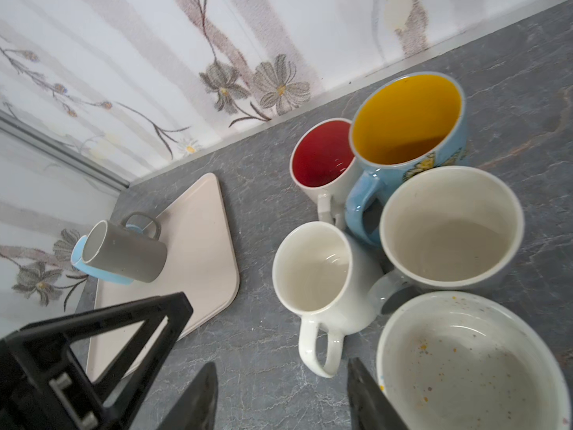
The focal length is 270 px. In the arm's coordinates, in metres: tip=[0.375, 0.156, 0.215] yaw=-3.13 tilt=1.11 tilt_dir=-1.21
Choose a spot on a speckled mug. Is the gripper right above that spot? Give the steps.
Speckled mug: pixel (467, 378)
Where the gripper would land: (406, 387)
Offset right in the image ≈ 0.047 m
Offset up in the image ≈ 0.004 m
Image right, in the arm's axes = (cos(yaw), sin(yaw)) = (cos(-3.13), sin(-3.13)) = (-1.000, -0.012)
Image up, in the arm's axes = (-sin(yaw), cos(yaw)) = (0.012, -1.000)
Move = offset right * image right + offset up * image up = 0.047 * (-1.000, -0.012) + 0.004 * (0.012, -1.000) = (-0.047, -0.005) m
Target = tip + move = (0.375, 0.156) + (-0.047, -0.005) = (0.328, 0.151) m
Distance to move = sqrt((-0.047)^2 + (-0.005)^2) = 0.047 m
Lined up (within 0.02 m)? 0.047 >= 0.02, so no
